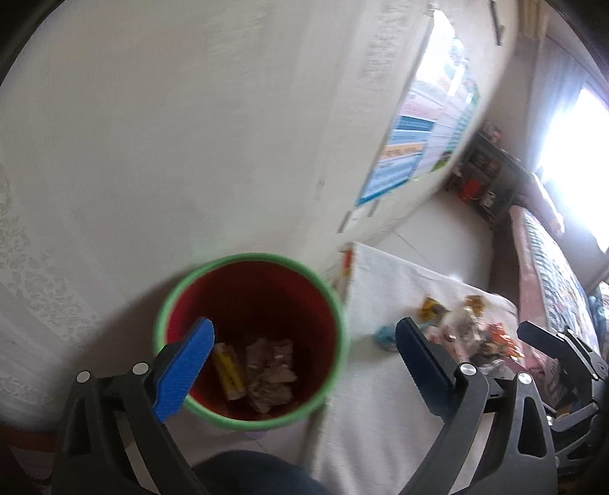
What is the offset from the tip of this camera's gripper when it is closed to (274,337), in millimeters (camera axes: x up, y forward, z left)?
(-128, 314, 62)

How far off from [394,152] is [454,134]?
0.762m

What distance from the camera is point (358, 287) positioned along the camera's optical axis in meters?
0.385

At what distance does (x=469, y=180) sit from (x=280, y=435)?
2.522 meters

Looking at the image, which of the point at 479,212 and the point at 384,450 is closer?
the point at 384,450

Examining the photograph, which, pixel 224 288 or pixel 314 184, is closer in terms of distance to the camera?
pixel 224 288

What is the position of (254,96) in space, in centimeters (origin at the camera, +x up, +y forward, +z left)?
(17.0, 20.4, 5.4)

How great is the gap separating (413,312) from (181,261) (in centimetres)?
39.0

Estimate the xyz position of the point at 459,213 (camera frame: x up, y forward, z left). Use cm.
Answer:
(39.0, 176.1, -138.8)

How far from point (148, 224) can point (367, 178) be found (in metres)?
0.501

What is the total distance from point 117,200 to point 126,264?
0.296 feet

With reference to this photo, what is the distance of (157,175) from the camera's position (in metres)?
0.191

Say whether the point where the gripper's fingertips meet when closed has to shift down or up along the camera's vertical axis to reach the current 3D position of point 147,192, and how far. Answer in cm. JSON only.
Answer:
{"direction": "up", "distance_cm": 10.0}

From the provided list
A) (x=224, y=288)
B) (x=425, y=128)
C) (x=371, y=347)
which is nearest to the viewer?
(x=371, y=347)

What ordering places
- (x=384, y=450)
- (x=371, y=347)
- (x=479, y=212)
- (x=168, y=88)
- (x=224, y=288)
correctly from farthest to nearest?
(x=479, y=212) → (x=224, y=288) → (x=371, y=347) → (x=384, y=450) → (x=168, y=88)

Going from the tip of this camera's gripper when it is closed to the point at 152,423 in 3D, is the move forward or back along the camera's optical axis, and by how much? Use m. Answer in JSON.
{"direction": "back", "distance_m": 0.090}

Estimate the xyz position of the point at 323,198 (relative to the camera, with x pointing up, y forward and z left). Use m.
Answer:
(0.119, 0.478, -0.038)

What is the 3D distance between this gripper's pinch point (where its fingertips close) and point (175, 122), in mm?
202

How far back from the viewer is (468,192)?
1.882 metres

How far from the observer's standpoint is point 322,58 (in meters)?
0.212

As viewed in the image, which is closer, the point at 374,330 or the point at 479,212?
the point at 374,330

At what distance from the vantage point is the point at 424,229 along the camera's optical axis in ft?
4.612

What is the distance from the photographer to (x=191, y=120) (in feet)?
0.580

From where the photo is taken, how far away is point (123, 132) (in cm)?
13.3

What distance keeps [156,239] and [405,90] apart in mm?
533

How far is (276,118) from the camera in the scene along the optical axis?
0.814 feet

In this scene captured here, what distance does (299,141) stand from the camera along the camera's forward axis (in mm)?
306
